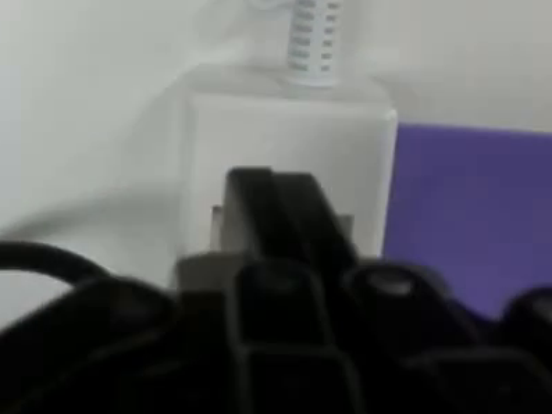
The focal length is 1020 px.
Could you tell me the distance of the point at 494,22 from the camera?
0.271 m

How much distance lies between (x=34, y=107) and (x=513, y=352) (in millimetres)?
182

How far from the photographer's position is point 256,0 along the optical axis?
257mm

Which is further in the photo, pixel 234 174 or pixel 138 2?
pixel 138 2

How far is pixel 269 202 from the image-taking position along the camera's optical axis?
0.156m

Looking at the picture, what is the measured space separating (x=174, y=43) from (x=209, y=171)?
0.151 ft

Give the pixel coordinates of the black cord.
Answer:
[10,256]

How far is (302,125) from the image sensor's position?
236 millimetres

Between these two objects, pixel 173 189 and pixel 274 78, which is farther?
pixel 173 189

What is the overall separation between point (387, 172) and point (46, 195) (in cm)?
9.3

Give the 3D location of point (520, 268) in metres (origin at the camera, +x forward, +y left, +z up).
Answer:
(0.292, -0.064, -0.016)

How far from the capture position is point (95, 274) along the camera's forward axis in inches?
10.78

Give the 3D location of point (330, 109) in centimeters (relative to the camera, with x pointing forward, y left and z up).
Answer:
(23.6, -1.2, 2.2)

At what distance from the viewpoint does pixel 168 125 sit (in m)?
0.272

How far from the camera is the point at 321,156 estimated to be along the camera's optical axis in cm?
23.9

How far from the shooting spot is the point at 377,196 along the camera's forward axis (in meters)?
0.243

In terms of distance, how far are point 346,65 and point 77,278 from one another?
9.1 cm

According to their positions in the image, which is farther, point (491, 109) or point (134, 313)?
point (491, 109)
